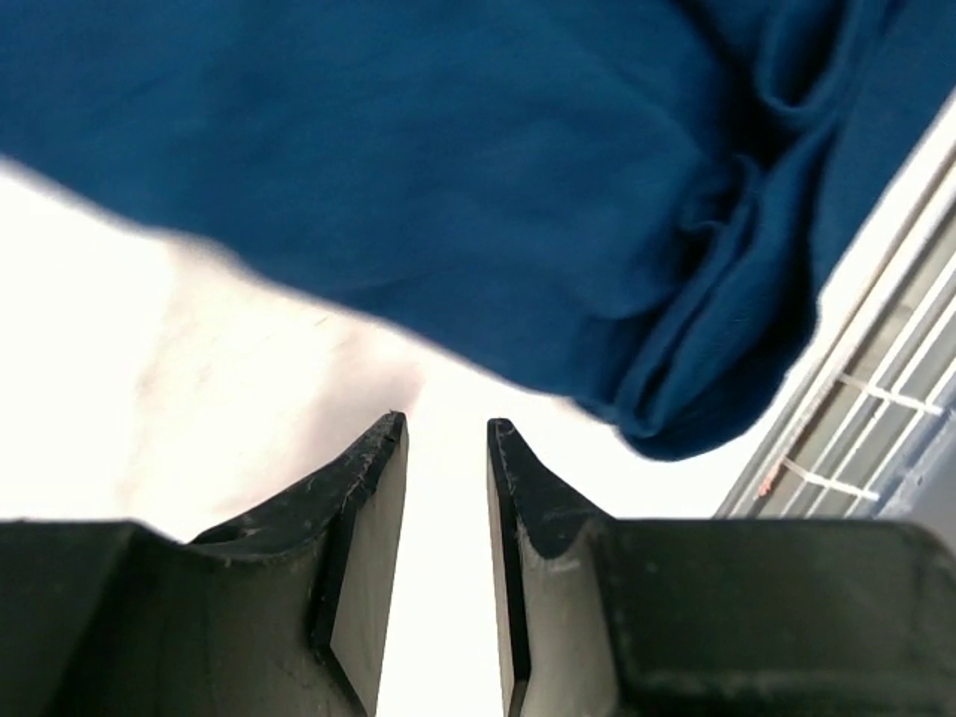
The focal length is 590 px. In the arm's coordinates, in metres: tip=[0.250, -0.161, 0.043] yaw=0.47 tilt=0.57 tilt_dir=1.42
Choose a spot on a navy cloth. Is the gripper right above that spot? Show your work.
Navy cloth: pixel (605, 197)
Where the gripper would land: (413, 378)
Gap right in the image ≈ 0.051 m
Gap up in the image ≈ 0.052 m
Image right, in the arm's axes = (cos(yaw), sin(yaw)) = (cos(0.47), sin(0.47)) = (0.892, 0.453)
Image up, in the arm's axes = (-sin(yaw), cos(yaw)) = (-0.453, 0.892)
Move = gap right × image right + gap up × image up = 0.051 × (0.892, 0.453) + 0.052 × (-0.453, 0.892) = (0.022, 0.069) m
New position = tip + move = (0.250, -0.161) + (0.022, 0.069) = (0.272, -0.092) m
Distance to move = √(0.022² + 0.069²) = 0.072 m
Lined up (within 0.02 m)? 0.072 ≥ 0.02, so no
